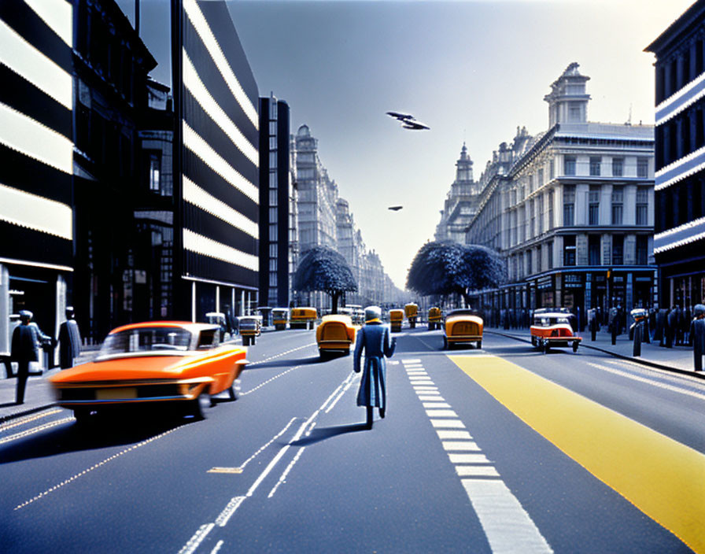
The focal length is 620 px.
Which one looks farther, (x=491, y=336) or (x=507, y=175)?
(x=507, y=175)

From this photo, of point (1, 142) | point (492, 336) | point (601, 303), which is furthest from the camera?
point (601, 303)

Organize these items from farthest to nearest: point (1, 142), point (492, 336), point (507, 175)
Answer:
point (507, 175)
point (492, 336)
point (1, 142)

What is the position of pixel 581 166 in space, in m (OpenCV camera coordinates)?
(19.15, -9.23, 51.91)

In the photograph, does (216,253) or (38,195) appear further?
(216,253)

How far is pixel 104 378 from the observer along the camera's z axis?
825 centimetres

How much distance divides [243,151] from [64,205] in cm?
3250

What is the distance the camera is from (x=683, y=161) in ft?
105

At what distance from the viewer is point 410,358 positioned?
21.1 metres

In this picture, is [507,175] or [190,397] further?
[507,175]

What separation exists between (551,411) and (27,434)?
8.04 meters

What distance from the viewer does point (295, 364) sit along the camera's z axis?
19.0m

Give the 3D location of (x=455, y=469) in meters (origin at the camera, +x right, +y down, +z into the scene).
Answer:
(1.07, 2.00, 6.45)

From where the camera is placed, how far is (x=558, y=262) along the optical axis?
167 ft

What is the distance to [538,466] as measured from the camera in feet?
21.7

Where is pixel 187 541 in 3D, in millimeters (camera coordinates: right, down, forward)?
(-1188, 1903, 4480)

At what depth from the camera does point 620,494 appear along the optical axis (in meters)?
5.61

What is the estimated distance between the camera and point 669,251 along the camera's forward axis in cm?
3359

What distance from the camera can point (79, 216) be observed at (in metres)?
27.3

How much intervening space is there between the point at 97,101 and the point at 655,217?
30518mm

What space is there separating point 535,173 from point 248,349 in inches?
1584

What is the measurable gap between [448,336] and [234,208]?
28899mm

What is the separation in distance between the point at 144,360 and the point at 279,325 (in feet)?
142
